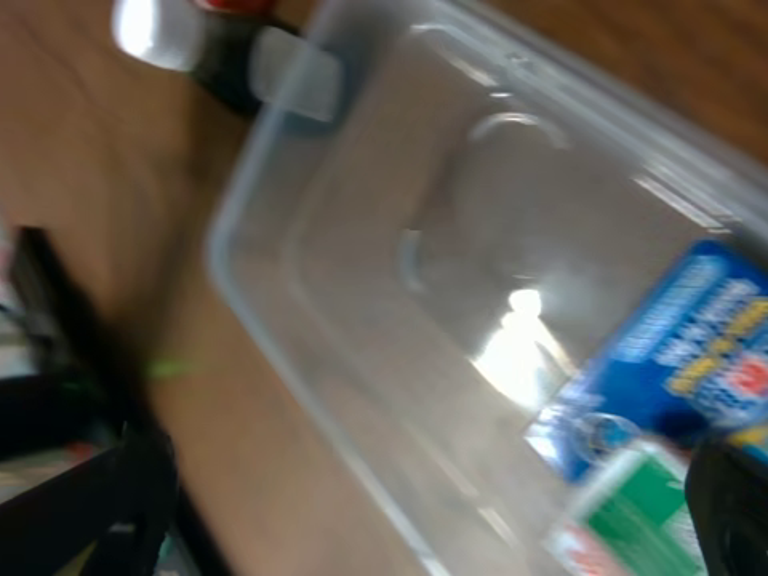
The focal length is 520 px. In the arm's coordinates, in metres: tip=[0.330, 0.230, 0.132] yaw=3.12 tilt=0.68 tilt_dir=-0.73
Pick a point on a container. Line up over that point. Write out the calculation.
Container: at (455, 226)
Where the gripper would land: (589, 381)
Error right in the picture ~ -0.074 m
Error up in the picture ~ 0.063 m
Picture right, in the arm's axes = (cos(yaw), sin(yaw)) = (cos(3.12), sin(3.12)) = (-1.000, 0.022)
Picture up, in the arm's axes = (-sin(yaw), cos(yaw)) = (-0.022, -1.000)
Move = error right * picture right + error up * picture up = -0.074 * (-1.000, 0.022) + 0.063 * (-0.022, -1.000) = (0.073, -0.065) m
Target = tip + move = (0.330, 0.230) + (0.073, -0.065) = (0.403, 0.165) m
Distance to move = sqrt(0.073**2 + (-0.065)**2) = 0.098 m
Lined up before the move (within 0.02 m)? 0.098 >= 0.02, so no
